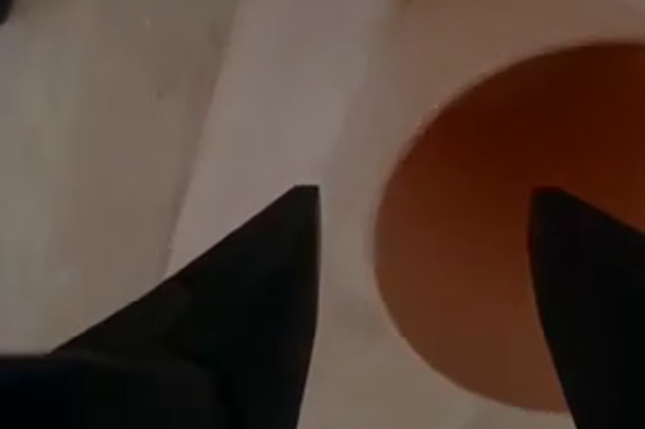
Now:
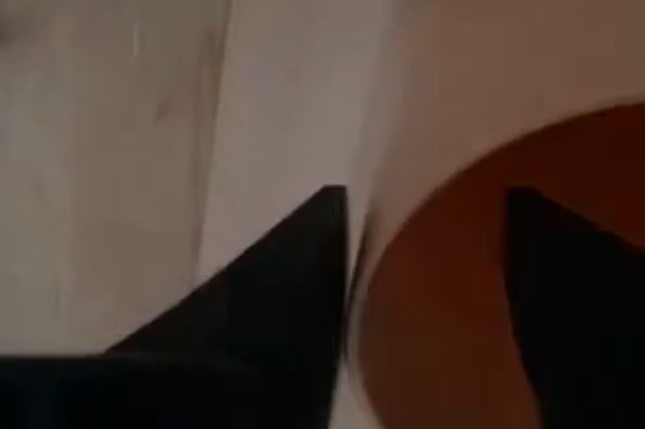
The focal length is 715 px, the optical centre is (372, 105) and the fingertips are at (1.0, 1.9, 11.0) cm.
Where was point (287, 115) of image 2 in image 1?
[276, 105]
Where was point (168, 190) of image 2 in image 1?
[156, 165]
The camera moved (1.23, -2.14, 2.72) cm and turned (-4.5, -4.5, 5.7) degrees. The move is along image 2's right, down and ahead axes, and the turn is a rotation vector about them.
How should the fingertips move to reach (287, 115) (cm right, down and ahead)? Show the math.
Same point in image 1: (276, 105)
Lens distortion: small
Without the rotation = (276, 105) rotated by (4.5, 4.5, -5.7) degrees = (330, 56)
Parallax in y = 56 - 115 = -59 px
Pixels from centre = 56 - 105 = -49 px
Depth = (focal length × move down - pixels from centre × move ahead) / parallax = (715 × (-2.14) - (-49) × 2.72) / (-59) = (-1530.1 - (-133.28)) / (-59) = -1396.82 / (-59) = 23.7 cm
Right of the camera = (x - centre x) × depth / focal length = (287 - 372) × 23.7 / 715 = -2.8 cm
Down from the camera = (y - centre y) × depth / focal length = (115 - 105) × 23.7 / 715 = 0.3 cm
Offset = (right, down, depth) - fingertips = (-2.8, 0.3, 23.7) - (1.0, 1.9, 11.0) = (-3.8, -1.6, 12.7) cm
Between the fingers? no
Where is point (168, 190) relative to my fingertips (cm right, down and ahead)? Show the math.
Same point in image 1: (156, 165)
Lens distortion: small
Without the rotation = (156, 165) rotated by (4.5, 4.5, -5.7) degrees = (221, 126)
Parallax in y = 126 - 190 = -64 px
Pixels from centre = 126 - 105 = 21 px
Depth = (focal length × move down - pixels from centre × move ahead) / parallax = (715 × (-2.14) - 21 × 2.72) / (-64) = (-1530.1 - 57.12) / (-64) = -1587.22 / (-64) = 24.8 cm
Right of the camera = (x - centre x) × depth / focal length = (168 - 372) × 24.8 / 715 = -7.1 cm
Down from the camera = (y - centre y) × depth / focal length = (190 - 105) × 24.8 / 715 = 2.9 cm
Offset = (right, down, depth) - fingertips = (-7.1, 2.9, 24.8) - (1.0, 1.9, 11.0) = (-8.1, 1.0, 13.8) cm
Between the fingers? no
